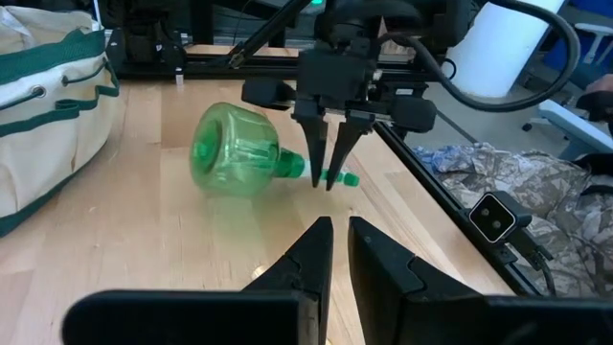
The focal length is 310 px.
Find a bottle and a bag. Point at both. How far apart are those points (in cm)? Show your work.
Bottle: at (239, 152), depth ≈ 27.7 cm
Bag: at (48, 114), depth ≈ 25.5 cm
Offset across the image ≈ 15.8 cm
Depth offset = 27.7 − 25.5 = 2.2 cm
Distance = √(offset across the image² + depth offset²) = √(15.8² + 2.2²) = 16.0 cm
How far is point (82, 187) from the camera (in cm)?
32.9
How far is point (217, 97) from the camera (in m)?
0.53
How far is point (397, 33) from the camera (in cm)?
28.1
